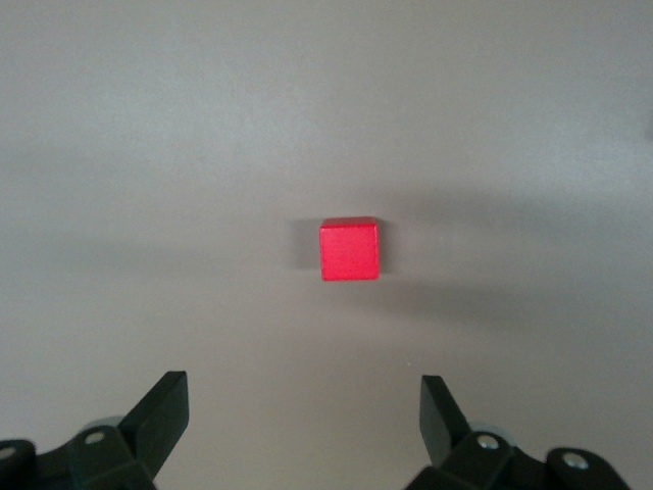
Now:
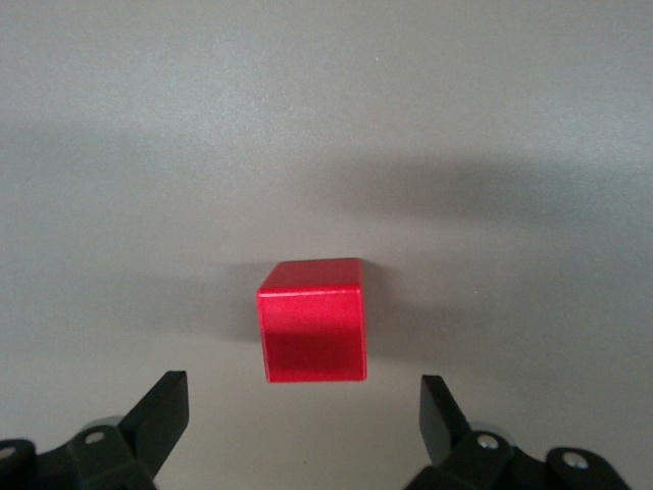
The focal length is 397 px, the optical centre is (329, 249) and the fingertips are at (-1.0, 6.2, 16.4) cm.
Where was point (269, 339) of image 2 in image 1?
[325, 253]
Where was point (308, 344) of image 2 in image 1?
[346, 257]
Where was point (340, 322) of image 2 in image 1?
[365, 244]
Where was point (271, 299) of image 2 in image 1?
[327, 231]
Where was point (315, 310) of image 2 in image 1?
[351, 237]
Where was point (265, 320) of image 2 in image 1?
[323, 242]
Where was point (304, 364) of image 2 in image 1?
[344, 269]
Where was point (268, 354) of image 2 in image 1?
[324, 263]
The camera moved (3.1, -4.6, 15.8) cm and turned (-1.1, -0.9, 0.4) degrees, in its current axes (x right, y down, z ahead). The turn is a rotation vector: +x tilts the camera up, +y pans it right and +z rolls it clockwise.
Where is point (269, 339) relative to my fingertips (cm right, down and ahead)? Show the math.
Same point in image 1: (325, 253)
Lens distortion: small
Corrected for the turn = (325, 253) rotated by (1.1, 0.9, -0.4) degrees = (331, 245)
Shift in y = 245 − 339 = -94 px
Pixels from centre = 245 − 249 = -4 px
Depth = (focal length × move down − pixels from centre × move ahead) / shift = (397 × (-4.6) − (-4) × 15.8) / (-94) = (-1826.2 − (-63.2)) / (-94) = -1763 / (-94) = 18.8 cm
Right of the camera = (x − centre x) × depth / focal length = (269 − 329) × 18.8 / 397 = -2.8 cm
Down from the camera = (y − centre y) × depth / focal length = (339 − 249) × 18.8 / 397 = 4.3 cm
Offset = (right, down, depth) − fingertips = (-2.8, 4.3, 18.8) − (-1.0, 6.2, 16.4) = (-1.8, -1.9, 2.4) cm
Between the fingers? no
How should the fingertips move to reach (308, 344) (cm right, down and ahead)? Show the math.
Same point in image 1: (346, 257)
Lens distortion: small
Corrected for the turn = (346, 257) rotated by (1.1, 0.9, -0.4) degrees = (352, 249)
Shift in y = 249 − 344 = -95 px
Pixels from centre = 249 − 249 = 0 px
Depth = (focal length × move down − pixels from centre × move ahead) / shift = (397 × (-4.6) − 0 × 15.8) / (-95) = (-1826.2 − 0) / (-95) = -1826.2 / (-95) = 19.2 cm
Right of the camera = (x − centre x) × depth / focal length = (308 − 329) × 19.2 / 397 = -1.0 cm
Down from the camera = (y − centre y) × depth / focal length = (344 − 249) × 19.2 / 397 = 4.6 cm
Offset = (right, down, depth) − fingertips = (-1.0, 4.6, 19.2) − (-1.0, 6.2, 16.4) = (0.0, -1.6, 2.8) cm
Between the fingers? no
